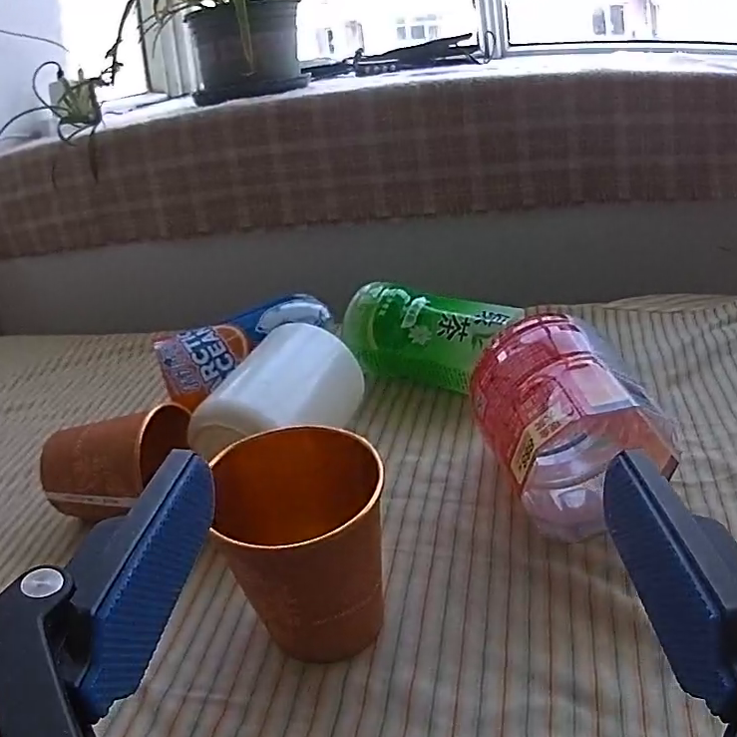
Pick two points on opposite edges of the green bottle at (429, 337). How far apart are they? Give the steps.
Physical size ~ 5.8 cm
Edges: (421, 382), (437, 296)
Apparent size = sqrt((437 - 421)**2 + (382 - 296)**2) = 87 px
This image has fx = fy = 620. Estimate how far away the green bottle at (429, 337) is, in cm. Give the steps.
Distance from the camera = focal length * physical size / apparent size = 620 * 5.8 / 87 = 41.3 cm
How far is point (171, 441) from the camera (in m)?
0.31
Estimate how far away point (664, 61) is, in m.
0.60
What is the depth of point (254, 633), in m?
0.24
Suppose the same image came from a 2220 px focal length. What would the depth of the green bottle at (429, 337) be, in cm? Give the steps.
Distance from the camera = focal length * physical size / apparent size = 2220 * 5.8 / 87 = 148.0 cm
